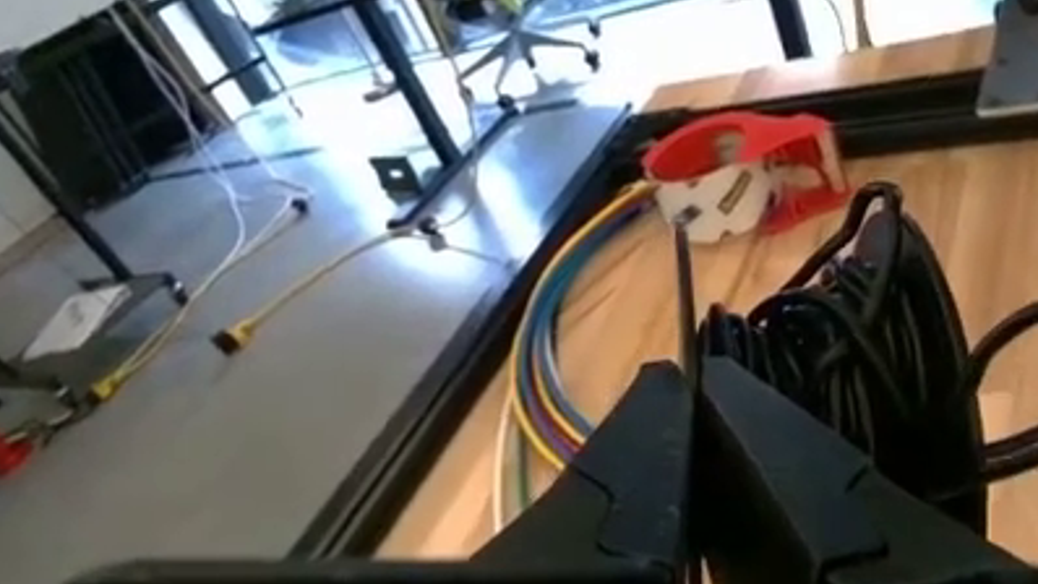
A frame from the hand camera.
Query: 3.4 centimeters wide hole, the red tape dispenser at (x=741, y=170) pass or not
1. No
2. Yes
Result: 1
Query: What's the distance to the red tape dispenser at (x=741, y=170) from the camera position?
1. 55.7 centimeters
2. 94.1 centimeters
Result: 1
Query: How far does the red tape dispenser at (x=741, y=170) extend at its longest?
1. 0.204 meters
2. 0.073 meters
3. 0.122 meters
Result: 3
